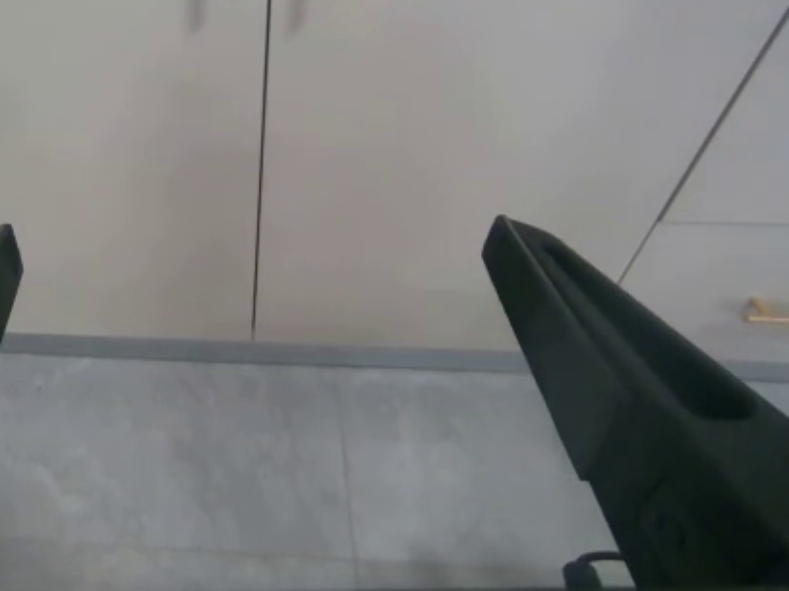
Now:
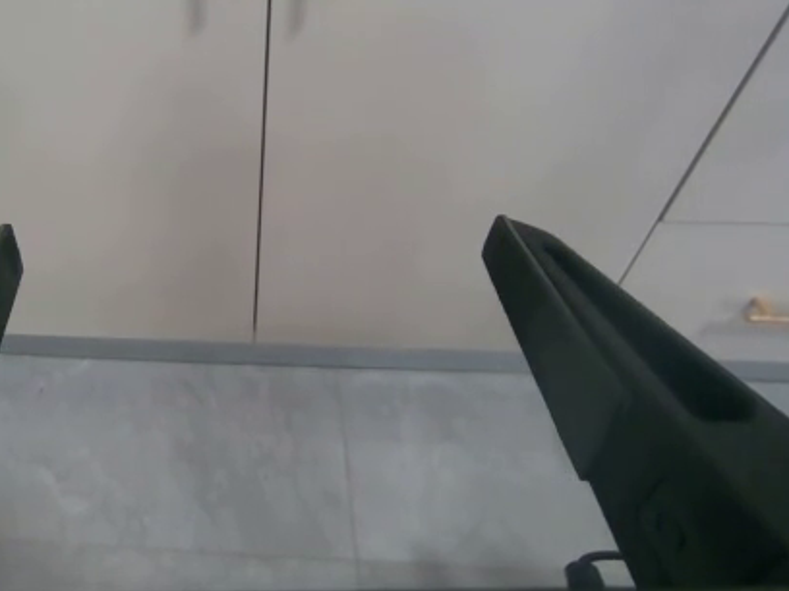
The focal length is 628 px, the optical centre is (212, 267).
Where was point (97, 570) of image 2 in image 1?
[95, 569]
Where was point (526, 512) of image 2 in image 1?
[525, 512]
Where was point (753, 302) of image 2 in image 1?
[751, 302]
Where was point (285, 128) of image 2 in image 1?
[284, 127]
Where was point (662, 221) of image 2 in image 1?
[661, 221]
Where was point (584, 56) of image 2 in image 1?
[585, 57]
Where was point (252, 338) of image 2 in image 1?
[251, 337]
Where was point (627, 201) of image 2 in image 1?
[626, 202]
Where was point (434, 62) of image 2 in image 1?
[434, 62]
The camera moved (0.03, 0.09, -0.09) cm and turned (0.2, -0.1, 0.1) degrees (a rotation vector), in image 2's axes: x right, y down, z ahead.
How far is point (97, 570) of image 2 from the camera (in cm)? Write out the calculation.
Same point in image 1: (95, 569)
Lens distortion: small
Corrected for the turn = (95, 569) rotated by (-0.2, 0.1, -0.1) degrees = (96, 572)
Disparity in y = 572 - 570 = 2 px, too small to triangulate
Estimated depth: about 76.1 cm
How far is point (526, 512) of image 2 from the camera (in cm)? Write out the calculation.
Same point in image 1: (525, 512)
Lens distortion: small
Corrected for the turn = (525, 512) rotated by (-0.2, 0.1, -0.1) degrees = (527, 514)
Disparity in y = 514 - 512 = 2 px, too small to triangulate
Estimated depth: about 80.3 cm
